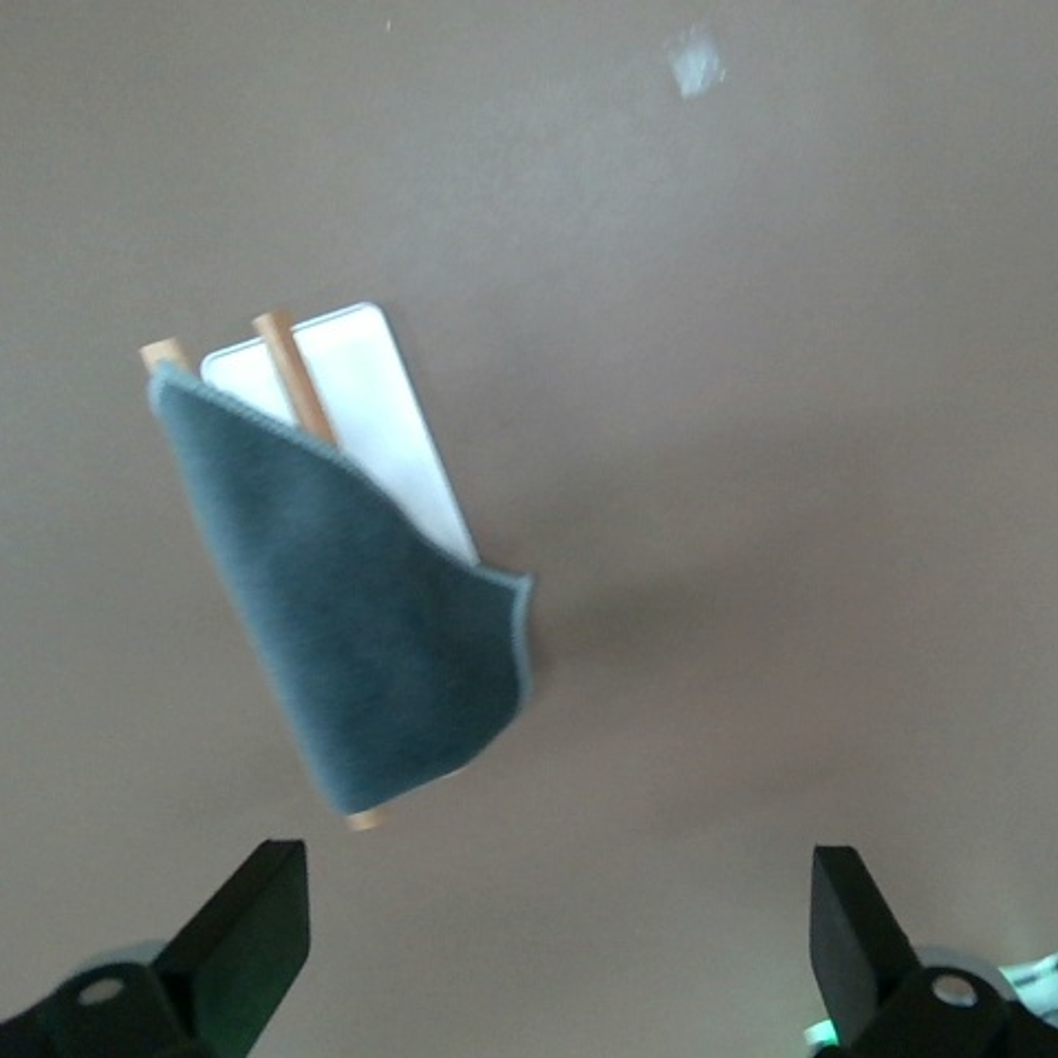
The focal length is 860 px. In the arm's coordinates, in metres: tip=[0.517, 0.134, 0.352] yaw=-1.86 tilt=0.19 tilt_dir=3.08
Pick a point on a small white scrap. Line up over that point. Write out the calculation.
Small white scrap: at (695, 60)
Spot straight below the gripper: (572, 479)
Gap right in the picture ~ 0.075 m
Gap up in the picture ~ 0.229 m
Picture right, in the arm's axes = (cos(yaw), sin(yaw)) = (cos(-1.86), sin(-1.86)) = (-0.285, -0.958)
Picture up, in the arm's axes = (-sin(yaw), cos(yaw)) = (0.958, -0.285)
Move = gap right * picture right + gap up * picture up = 0.075 * (-0.285, -0.958) + 0.229 * (0.958, -0.285) = (0.198, -0.137) m
Target = tip + move = (0.517, 0.134) + (0.198, -0.137) = (0.715, -0.003) m
Distance to move = sqrt(0.198**2 + (-0.137)**2) = 0.241 m
Lined up before moving (within 0.02 m)? 0.241 >= 0.02, so no
